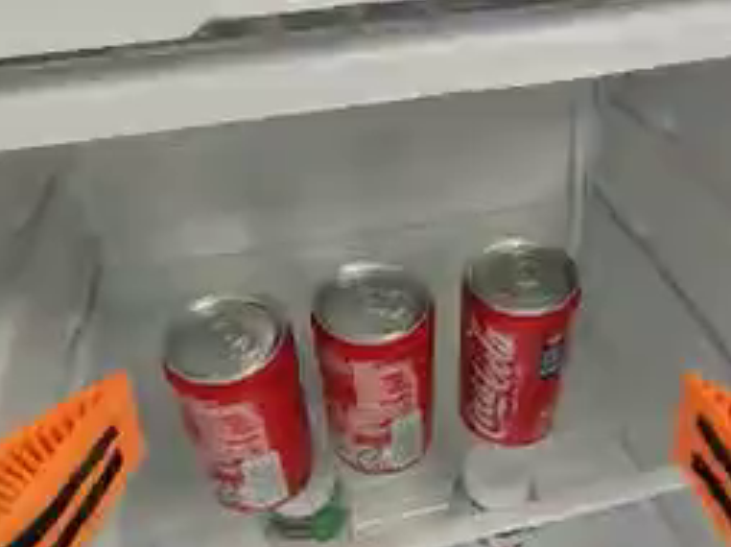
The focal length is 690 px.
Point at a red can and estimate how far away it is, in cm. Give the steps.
Location: (516, 283)
Opposite edges: (462, 338), (565, 347)
Apparent size = sqrt((565 - 462)^2 + (347 - 338)^2) = 103 px
Actual size ≈ 4.8 cm
Depth = focal length * actual size / apparent size = 690 * 4.8 / 103 = 32.2 cm
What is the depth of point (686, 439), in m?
0.178
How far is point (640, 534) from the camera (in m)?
0.508
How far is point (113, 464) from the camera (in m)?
0.170
